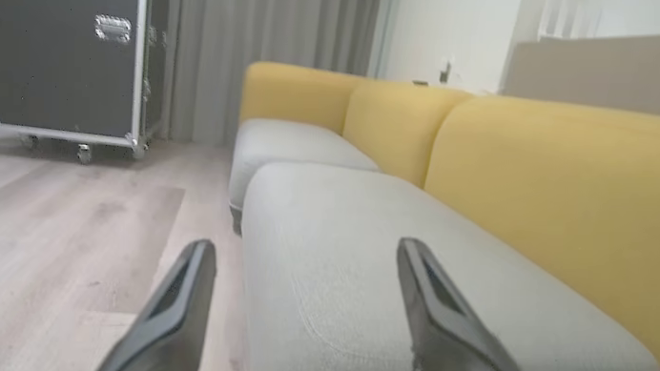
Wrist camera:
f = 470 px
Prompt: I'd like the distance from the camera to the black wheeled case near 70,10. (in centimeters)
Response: 213.4 cm

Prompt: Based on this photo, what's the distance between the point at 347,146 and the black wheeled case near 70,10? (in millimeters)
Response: 1440 mm

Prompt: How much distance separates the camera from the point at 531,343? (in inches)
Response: 24.6 in

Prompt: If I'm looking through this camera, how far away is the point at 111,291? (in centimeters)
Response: 119.4 cm

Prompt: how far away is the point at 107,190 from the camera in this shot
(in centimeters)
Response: 200.0 cm

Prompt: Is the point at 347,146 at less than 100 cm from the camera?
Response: no

